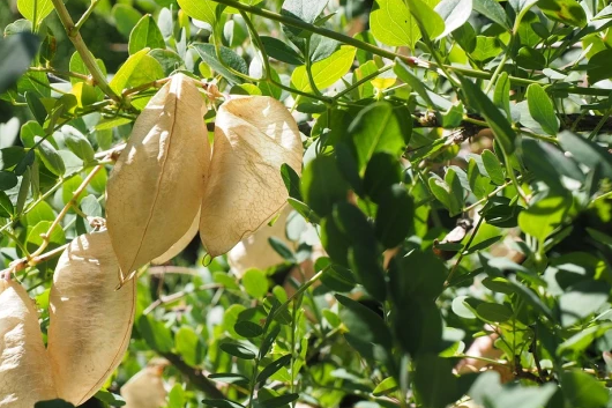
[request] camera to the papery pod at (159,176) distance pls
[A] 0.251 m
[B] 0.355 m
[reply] [B] 0.355 m
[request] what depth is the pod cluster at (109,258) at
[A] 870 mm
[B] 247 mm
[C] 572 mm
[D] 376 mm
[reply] [D] 376 mm
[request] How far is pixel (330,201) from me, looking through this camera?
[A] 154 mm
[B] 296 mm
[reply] [B] 296 mm
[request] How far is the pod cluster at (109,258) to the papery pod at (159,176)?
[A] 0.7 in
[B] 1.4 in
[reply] [B] 1.4 in
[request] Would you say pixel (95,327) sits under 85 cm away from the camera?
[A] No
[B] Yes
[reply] [B] Yes
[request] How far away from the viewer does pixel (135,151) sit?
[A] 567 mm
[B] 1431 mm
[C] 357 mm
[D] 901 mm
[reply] [C] 357 mm
